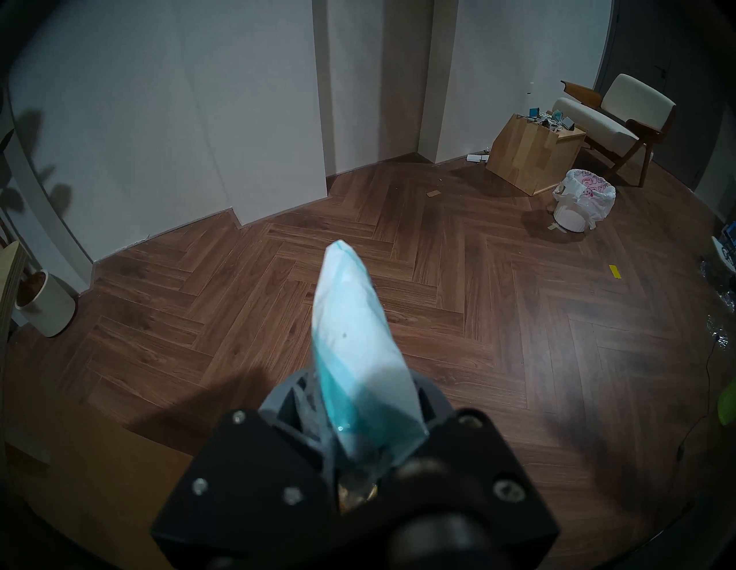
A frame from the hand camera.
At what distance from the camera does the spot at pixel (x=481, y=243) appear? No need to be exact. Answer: 129 centimetres or so.
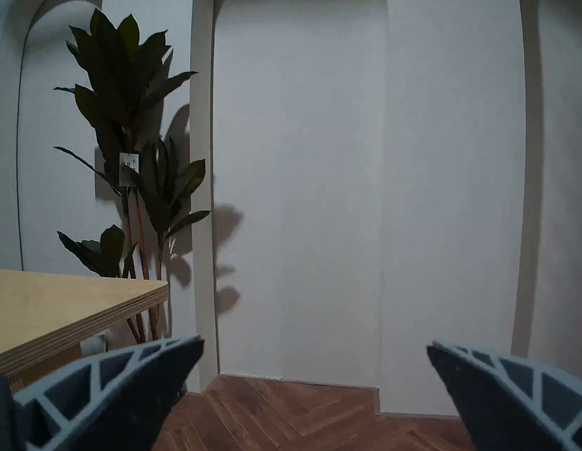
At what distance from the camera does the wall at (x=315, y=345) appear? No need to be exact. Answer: 156 centimetres or so.
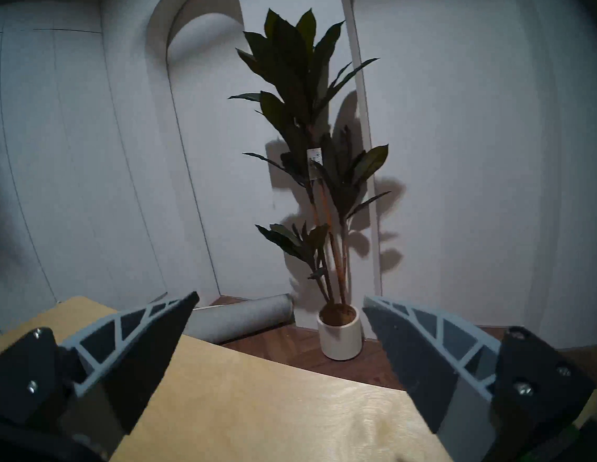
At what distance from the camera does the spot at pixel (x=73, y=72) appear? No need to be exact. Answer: 132 centimetres or so.
